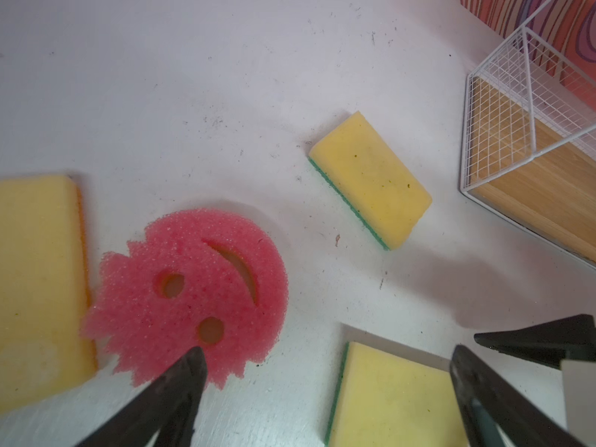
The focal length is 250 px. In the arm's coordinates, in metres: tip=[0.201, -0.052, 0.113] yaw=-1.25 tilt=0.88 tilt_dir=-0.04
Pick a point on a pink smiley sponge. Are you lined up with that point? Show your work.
Pink smiley sponge: pixel (188, 294)
Going straight down, the gripper lands at: (272, 337)
Gap right in the picture ≈ -0.057 m
Gap up in the picture ≈ 0.025 m
Picture right, in the arm's axes = (cos(yaw), sin(yaw)) = (cos(-1.25), sin(-1.25)) = (0.315, -0.949)
Picture up, in the arm's axes = (-sin(yaw), cos(yaw)) = (0.949, 0.315)
Move = gap right · picture right + gap up · picture up = -0.057 · (0.315, -0.949) + 0.025 · (0.949, 0.315) = (0.006, 0.062) m
New position = tip + move = (0.201, -0.052) + (0.006, 0.062) = (0.207, 0.010) m
Distance to move = √(0.006² + 0.062²) = 0.062 m
Lined up (within 0.02 m)? 0.062 ≥ 0.02, so no
